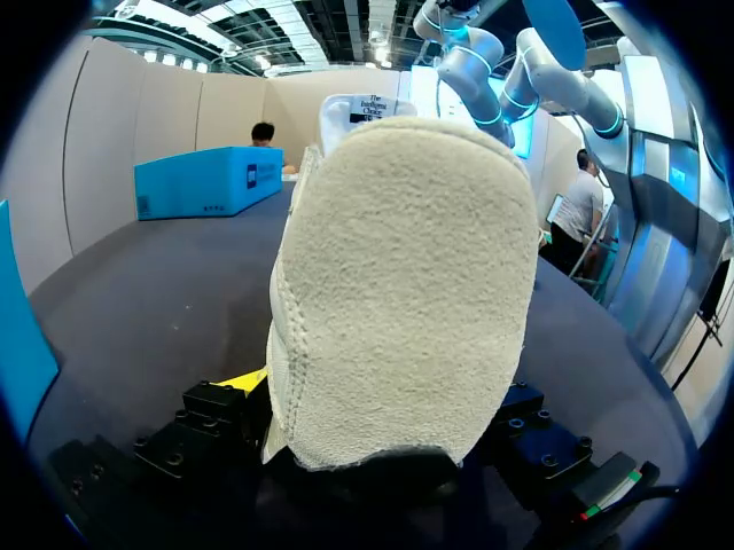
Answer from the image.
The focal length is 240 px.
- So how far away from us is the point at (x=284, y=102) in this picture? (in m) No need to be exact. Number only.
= 1.98
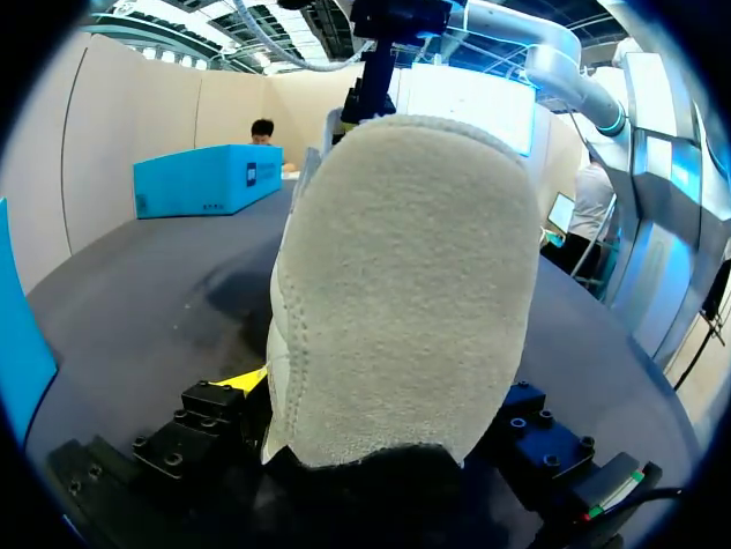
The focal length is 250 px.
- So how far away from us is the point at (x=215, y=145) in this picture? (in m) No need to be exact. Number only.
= 1.88
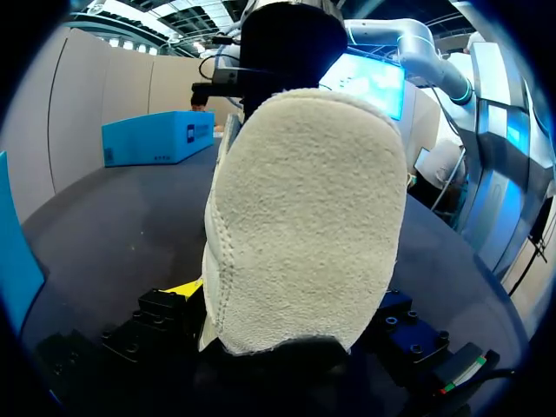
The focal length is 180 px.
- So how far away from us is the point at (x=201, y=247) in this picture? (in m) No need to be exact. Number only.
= 0.17
